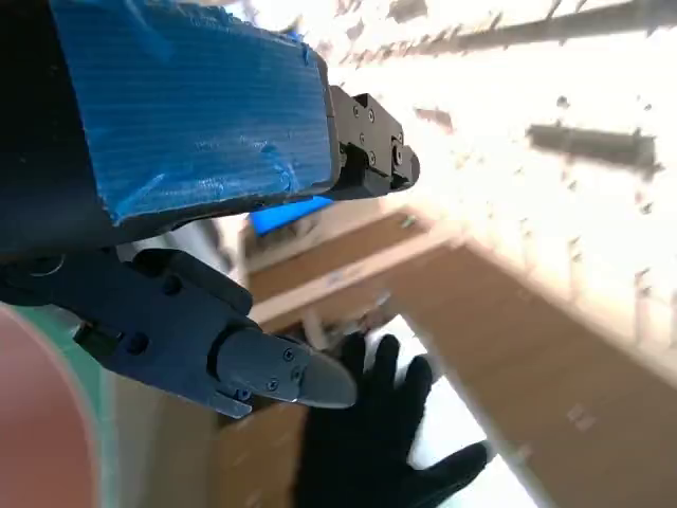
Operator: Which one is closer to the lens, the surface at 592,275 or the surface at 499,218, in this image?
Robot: the surface at 592,275
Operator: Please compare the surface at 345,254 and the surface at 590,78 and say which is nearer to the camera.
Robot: the surface at 590,78
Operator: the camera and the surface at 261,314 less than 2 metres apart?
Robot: no
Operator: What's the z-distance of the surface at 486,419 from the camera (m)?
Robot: approximately 2.1 metres
